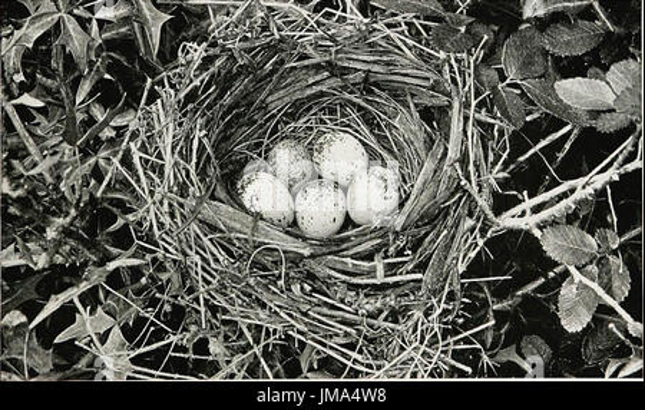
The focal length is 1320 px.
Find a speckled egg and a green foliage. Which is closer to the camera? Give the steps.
Speckled egg: pixel (373, 195), depth ~ 46.2 cm
Green foliage: pixel (569, 245), depth ~ 42.0 cm
Compare the depths: 42.0 < 46.2
Answer: green foliage
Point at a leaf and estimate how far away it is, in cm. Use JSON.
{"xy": [553, 102], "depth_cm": 43.1}
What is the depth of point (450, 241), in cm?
43.7
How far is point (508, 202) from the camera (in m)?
0.449
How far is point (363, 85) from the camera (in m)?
0.471
